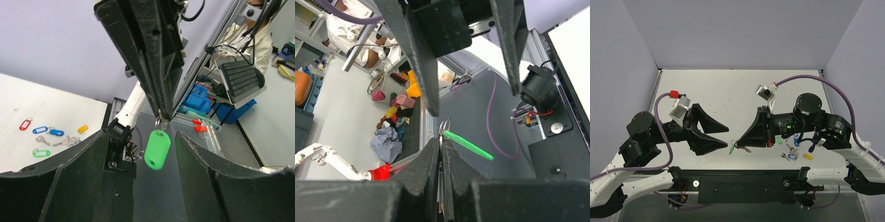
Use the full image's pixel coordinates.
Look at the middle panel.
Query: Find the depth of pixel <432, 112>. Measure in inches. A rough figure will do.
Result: 6 inches.
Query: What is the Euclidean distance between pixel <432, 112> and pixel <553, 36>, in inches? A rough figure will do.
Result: About 27 inches apart.
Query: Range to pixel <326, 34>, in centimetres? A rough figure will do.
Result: That's 257 centimetres.
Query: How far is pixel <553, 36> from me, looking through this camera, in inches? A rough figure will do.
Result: Pixel <553, 36> sits about 27 inches away.
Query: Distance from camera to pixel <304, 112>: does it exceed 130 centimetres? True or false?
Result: true
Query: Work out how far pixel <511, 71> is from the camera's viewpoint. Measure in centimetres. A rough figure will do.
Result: That's 14 centimetres.
